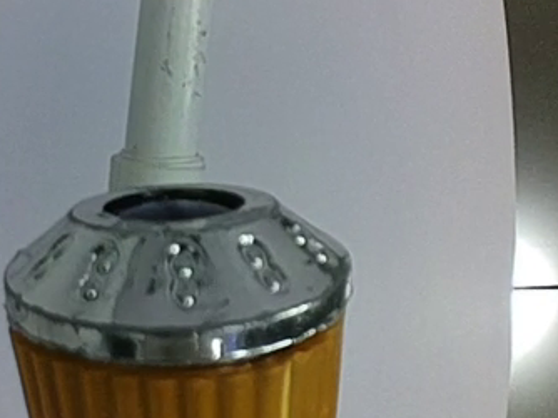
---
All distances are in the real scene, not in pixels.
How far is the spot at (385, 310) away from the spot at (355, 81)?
about 26.6 centimeters
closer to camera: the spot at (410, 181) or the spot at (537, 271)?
the spot at (410, 181)
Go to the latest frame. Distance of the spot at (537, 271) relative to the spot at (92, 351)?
about 83.7 centimeters
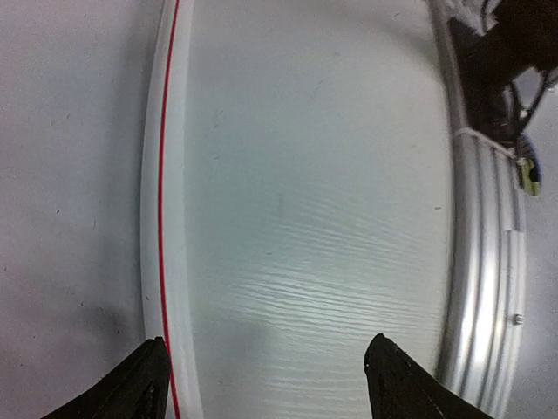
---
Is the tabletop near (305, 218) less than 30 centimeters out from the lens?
yes
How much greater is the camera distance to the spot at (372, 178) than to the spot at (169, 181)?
about 3.4 centimeters
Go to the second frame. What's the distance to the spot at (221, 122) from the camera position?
about 19.6 centimeters
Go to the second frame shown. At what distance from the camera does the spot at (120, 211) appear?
about 16.4 centimeters
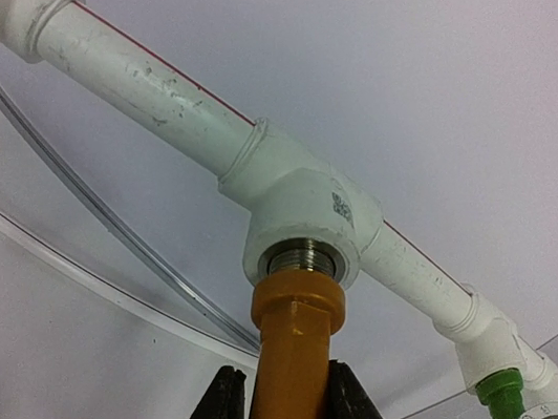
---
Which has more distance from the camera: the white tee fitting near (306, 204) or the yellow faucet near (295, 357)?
the white tee fitting
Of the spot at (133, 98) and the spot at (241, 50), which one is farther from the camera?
the spot at (241, 50)
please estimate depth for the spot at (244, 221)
about 52.9 centimeters
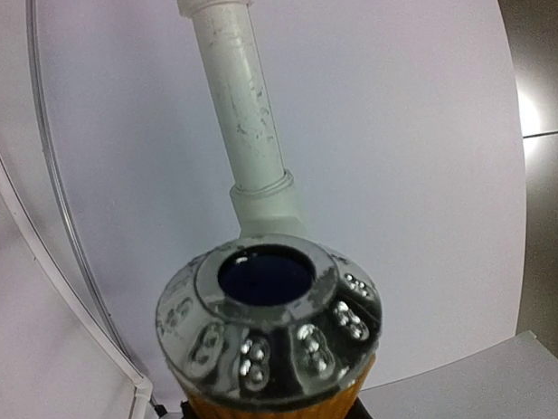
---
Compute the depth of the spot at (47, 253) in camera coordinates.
about 40.6 centimeters
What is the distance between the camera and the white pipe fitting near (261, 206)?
about 14.5 centimeters
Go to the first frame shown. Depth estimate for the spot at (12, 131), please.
about 52.6 centimeters
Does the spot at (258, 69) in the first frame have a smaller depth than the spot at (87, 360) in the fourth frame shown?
no
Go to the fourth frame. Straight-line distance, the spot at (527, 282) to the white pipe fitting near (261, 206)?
about 79.2 centimeters
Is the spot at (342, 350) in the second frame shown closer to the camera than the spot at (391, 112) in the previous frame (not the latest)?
yes
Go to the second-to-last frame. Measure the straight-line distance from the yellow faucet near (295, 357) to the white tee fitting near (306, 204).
about 4.6 centimeters
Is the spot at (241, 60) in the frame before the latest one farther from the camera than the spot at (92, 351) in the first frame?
yes
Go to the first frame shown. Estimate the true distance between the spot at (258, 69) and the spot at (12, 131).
about 27.2 centimeters
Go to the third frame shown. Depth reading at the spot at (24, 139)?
about 51.9 centimeters
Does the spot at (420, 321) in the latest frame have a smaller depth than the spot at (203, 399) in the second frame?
no
